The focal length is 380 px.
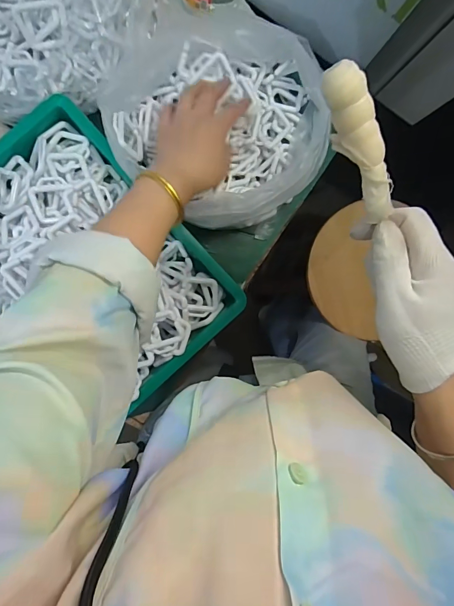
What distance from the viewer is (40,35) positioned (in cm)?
43.7

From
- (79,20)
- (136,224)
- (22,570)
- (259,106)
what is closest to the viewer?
(22,570)

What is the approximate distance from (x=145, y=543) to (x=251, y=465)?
2.59 inches

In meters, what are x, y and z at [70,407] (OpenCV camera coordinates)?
(-0.095, 0.064, 0.231)

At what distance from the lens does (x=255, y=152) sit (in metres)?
0.498

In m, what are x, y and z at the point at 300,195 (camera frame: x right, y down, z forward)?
(0.107, -0.157, 0.555)

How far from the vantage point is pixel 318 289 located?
2.472ft

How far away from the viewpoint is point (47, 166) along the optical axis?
0.447 metres

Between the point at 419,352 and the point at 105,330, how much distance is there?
22.1cm

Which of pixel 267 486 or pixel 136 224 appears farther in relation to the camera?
pixel 136 224

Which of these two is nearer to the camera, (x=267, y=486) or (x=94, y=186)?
(x=267, y=486)

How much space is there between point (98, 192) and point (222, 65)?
213mm

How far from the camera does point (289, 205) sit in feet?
1.819

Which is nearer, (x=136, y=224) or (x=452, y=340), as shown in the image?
(x=452, y=340)

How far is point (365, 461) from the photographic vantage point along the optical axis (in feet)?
0.727

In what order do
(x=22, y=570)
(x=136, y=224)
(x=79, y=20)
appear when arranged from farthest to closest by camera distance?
(x=79, y=20) > (x=136, y=224) > (x=22, y=570)

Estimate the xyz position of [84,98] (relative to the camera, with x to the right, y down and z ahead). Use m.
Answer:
(-0.182, -0.260, 0.482)

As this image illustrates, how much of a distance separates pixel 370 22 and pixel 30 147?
449 millimetres

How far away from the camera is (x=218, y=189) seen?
0.490 meters

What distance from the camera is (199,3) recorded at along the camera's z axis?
1.610ft

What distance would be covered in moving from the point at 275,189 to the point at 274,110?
4.97 inches

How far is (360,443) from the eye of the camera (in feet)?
0.750

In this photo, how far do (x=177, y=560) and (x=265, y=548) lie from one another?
0.040m
